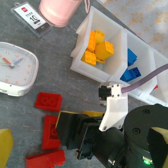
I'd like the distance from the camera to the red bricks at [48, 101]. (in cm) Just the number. 27.8
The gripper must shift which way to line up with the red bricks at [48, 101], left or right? left
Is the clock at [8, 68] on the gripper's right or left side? left
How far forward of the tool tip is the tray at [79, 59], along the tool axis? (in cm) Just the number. 24.2
